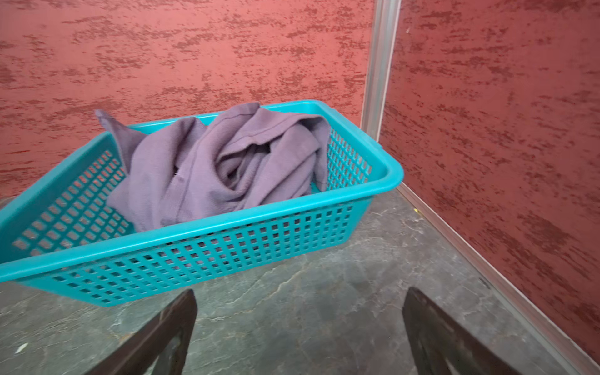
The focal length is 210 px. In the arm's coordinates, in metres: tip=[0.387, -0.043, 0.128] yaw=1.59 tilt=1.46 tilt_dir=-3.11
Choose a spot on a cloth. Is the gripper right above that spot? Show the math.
Cloth: at (198, 171)
Spot straight below the gripper: below the picture
Offset right in the picture ≈ -0.095 m
Offset up in the picture ≈ 0.130 m
Picture right, in the arm's axes = (cos(yaw), sin(yaw)) = (cos(1.59), sin(1.59)) = (-0.019, 1.000)
Picture up, in the arm's axes = (-sin(yaw), cos(yaw)) = (-1.000, -0.019)
Move = offset right × picture right + offset up × picture up = -0.095 × (-0.019, 1.000) + 0.130 × (-1.000, -0.019) = (-0.128, -0.097) m
Goal = tip + move = (0.387, -0.043) + (-0.128, -0.097) = (0.259, -0.140) m
Distance to move = √((-0.128)² + (-0.097)²) = 0.161 m
Lined up (within 0.02 m)? 0.161 ≥ 0.02, so no
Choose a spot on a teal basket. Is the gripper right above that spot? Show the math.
Teal basket: at (73, 250)
Spot straight below the gripper: below the picture
Offset right in the picture ≈ -0.144 m
Offset up in the picture ≈ 0.042 m
Picture right, in the arm's axes = (cos(yaw), sin(yaw)) = (cos(1.59), sin(1.59)) = (-0.019, 1.000)
Picture up, in the arm's axes = (-sin(yaw), cos(yaw)) = (-1.000, -0.019)
Move = offset right × picture right + offset up × picture up = -0.144 × (-0.019, 1.000) + 0.042 × (-1.000, -0.019) = (-0.039, -0.145) m
Goal = tip + move = (0.387, -0.043) + (-0.039, -0.145) = (0.348, -0.188) m
Distance to move = √((-0.039)² + (-0.145)²) = 0.150 m
Lined up (within 0.02 m)? 0.150 ≥ 0.02, so no
